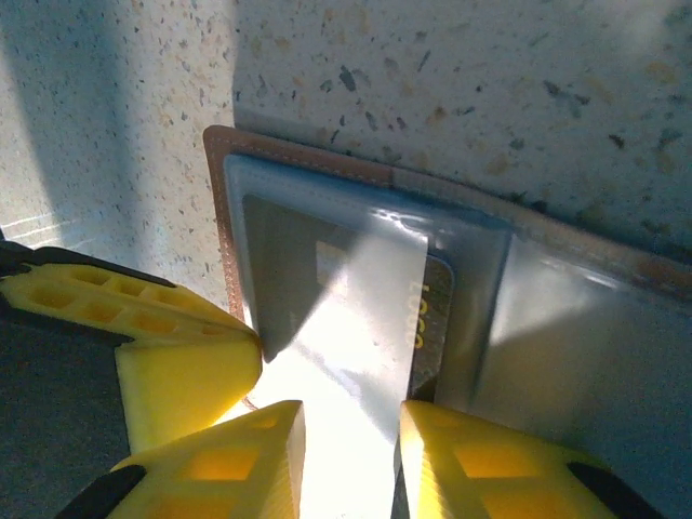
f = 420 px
What's the camera's distance to the surface at (357, 412)?
10.5 centimeters
What depth does the camera see the surface at (506, 136) at?
6.6 centimeters
Less than 2.8 centimeters between the lens and the surface at (514, 37)?
no
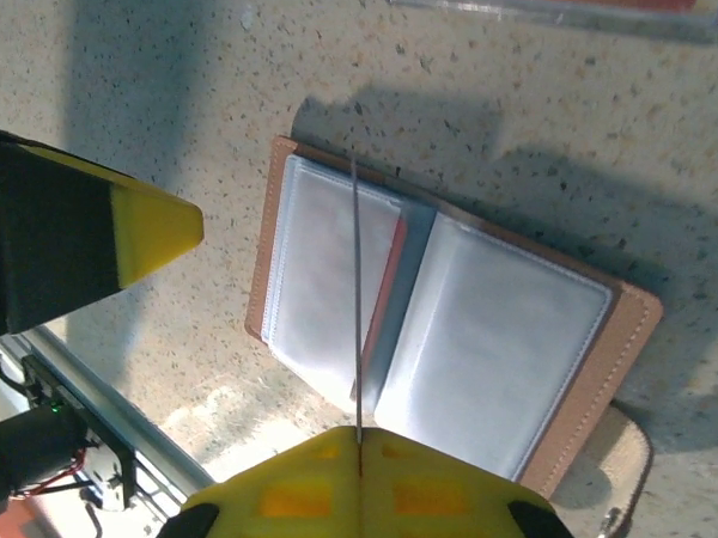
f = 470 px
What's the camera's distance to the surface at (519, 173)?
15.2 centimeters
What depth does the camera see the surface at (546, 429) at?
15.5 centimeters
Less than 9 centimeters between the lens and the surface at (595, 529)?
no
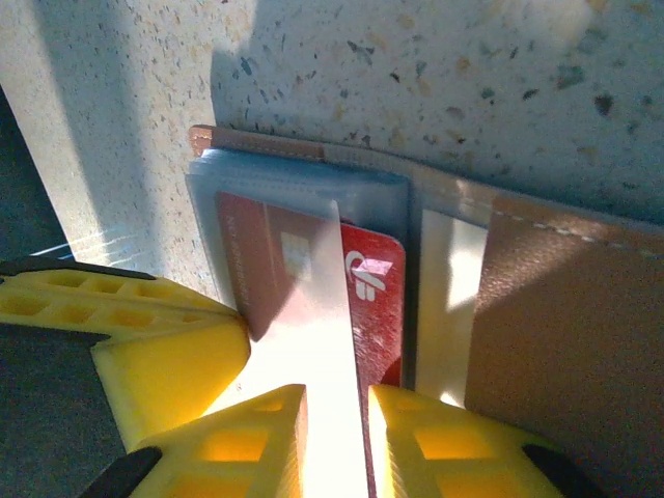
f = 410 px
What's the camera's distance to the surface at (79, 85)?
22.4 centimeters
What depth does the camera see the surface at (93, 142) at?
24.8 centimeters
Less than 4 centimeters between the lens and the surface at (168, 341)?
no
